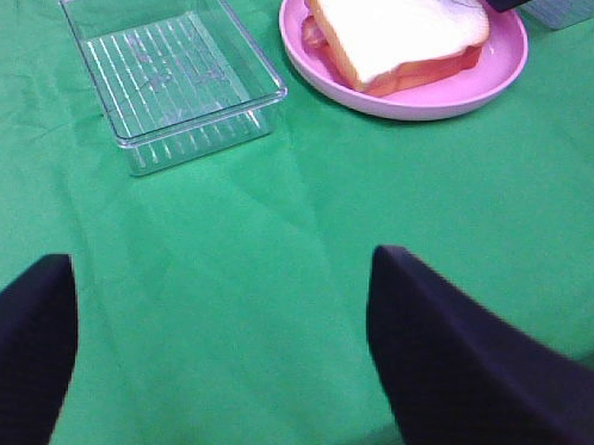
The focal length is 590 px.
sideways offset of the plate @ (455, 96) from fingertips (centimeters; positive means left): -20.3
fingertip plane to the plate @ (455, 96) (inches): 14.6
